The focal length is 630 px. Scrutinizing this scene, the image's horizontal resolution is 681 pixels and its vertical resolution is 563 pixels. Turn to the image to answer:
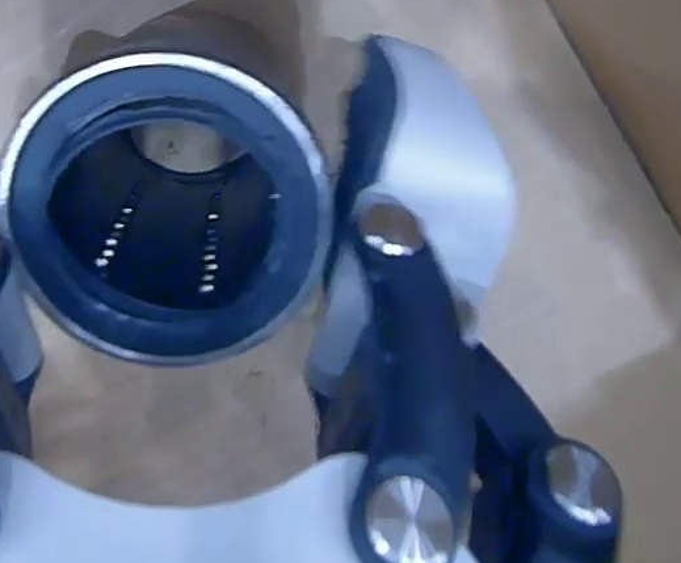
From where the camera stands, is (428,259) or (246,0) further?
(246,0)

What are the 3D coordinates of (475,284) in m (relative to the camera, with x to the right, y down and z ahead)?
(0.018, 0.000, 0.095)

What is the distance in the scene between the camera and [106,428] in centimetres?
19.2

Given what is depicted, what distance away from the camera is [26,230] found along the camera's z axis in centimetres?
8.6

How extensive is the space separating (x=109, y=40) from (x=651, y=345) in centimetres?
16.6

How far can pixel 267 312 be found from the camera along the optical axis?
0.094 meters

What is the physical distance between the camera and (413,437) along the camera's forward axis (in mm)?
75

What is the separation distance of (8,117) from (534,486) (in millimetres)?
137

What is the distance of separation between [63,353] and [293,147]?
0.124 meters

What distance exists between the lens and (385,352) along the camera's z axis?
0.081 metres

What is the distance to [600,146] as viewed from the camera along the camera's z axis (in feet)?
0.548

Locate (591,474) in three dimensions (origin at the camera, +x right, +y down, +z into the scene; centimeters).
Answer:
(2.8, 2.1, 8.7)

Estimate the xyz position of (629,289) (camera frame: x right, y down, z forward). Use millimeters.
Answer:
(75, 1, 186)

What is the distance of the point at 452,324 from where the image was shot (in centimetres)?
8.5

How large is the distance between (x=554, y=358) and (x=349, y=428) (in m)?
0.125

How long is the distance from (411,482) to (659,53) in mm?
95

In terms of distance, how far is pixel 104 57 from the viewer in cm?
7.6

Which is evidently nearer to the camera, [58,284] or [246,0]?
[58,284]

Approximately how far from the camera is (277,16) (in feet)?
0.468
